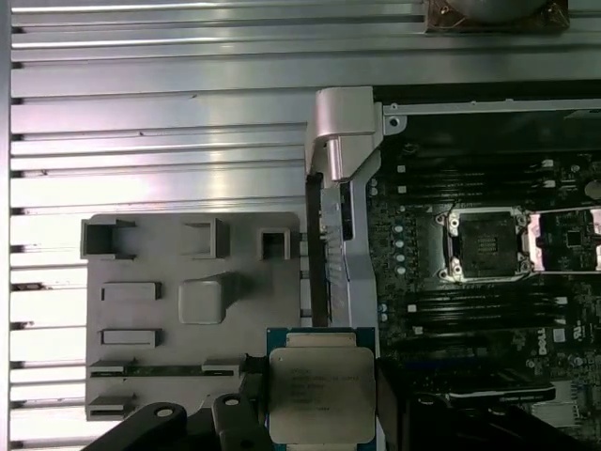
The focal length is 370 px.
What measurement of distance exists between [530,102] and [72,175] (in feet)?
1.375

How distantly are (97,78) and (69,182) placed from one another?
11.7cm

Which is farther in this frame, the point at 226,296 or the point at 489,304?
the point at 489,304

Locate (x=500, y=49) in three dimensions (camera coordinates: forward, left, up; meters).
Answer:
(0.412, -0.226, 0.203)

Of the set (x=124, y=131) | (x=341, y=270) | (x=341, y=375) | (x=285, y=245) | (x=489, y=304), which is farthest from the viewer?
(x=124, y=131)

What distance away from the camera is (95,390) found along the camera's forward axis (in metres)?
0.372

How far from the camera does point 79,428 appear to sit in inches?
14.87

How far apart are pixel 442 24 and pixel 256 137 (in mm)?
239

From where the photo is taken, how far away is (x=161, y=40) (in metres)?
0.404

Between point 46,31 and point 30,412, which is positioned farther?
point 46,31

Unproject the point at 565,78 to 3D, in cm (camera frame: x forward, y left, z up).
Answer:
(41.1, -29.8, 17.0)

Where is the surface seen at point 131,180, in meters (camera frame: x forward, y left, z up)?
(0.393, 0.177, 0.053)

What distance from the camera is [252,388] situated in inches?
4.95

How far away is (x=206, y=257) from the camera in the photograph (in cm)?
34.6

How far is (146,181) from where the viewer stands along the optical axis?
1.289ft

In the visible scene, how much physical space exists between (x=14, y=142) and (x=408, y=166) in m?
0.417

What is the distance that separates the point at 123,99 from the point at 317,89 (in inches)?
8.27

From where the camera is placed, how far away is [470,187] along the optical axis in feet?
1.239

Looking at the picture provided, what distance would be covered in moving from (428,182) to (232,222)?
205mm

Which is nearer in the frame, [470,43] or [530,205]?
[530,205]

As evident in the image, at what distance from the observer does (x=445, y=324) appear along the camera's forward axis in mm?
370

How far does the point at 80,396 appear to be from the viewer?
38.0 centimetres

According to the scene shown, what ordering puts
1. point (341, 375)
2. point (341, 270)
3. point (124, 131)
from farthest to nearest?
point (124, 131) → point (341, 270) → point (341, 375)
